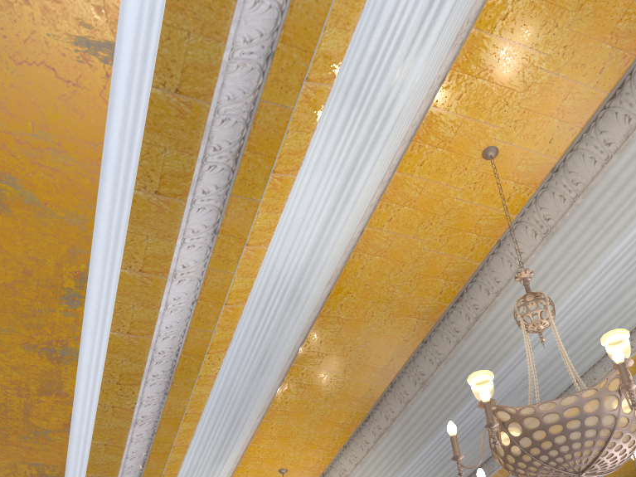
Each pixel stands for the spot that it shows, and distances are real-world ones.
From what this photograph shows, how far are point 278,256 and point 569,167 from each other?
1.77 meters

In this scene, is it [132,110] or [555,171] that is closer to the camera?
[132,110]

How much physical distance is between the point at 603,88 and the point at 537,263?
1065mm

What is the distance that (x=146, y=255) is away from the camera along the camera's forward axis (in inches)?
122

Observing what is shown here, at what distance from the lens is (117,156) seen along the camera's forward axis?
82.5 inches

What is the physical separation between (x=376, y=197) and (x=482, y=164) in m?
0.64

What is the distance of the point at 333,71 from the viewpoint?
294cm

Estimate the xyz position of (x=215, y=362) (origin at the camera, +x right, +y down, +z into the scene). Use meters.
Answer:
(-0.61, 0.71, 4.15)

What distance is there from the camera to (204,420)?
5087 mm

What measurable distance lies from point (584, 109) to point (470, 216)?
885 mm

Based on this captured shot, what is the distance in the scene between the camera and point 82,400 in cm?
289

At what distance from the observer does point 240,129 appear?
2801 mm

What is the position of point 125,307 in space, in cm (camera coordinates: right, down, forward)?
(-88, 31, 331)

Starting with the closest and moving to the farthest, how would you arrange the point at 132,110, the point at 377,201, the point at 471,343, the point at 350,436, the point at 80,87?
the point at 80,87 < the point at 132,110 < the point at 377,201 < the point at 471,343 < the point at 350,436

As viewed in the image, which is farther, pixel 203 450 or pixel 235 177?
pixel 203 450

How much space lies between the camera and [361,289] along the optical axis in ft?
16.6

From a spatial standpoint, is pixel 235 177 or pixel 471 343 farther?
pixel 471 343

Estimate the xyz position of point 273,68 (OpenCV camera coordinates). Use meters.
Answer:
(-0.15, -0.55, 2.67)

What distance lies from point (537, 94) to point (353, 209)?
116 cm

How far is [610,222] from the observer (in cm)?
418

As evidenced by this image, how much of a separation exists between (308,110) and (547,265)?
220 cm

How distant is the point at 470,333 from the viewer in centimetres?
511

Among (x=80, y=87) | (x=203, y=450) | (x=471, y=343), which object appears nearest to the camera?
(x=80, y=87)
